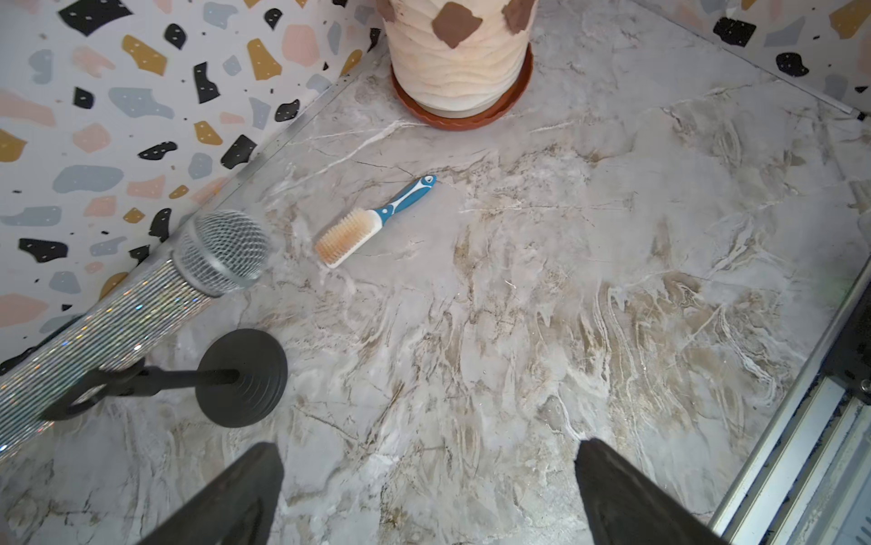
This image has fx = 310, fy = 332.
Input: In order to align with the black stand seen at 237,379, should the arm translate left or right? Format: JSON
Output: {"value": "left"}
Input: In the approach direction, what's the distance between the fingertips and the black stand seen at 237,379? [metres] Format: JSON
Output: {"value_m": 0.220}
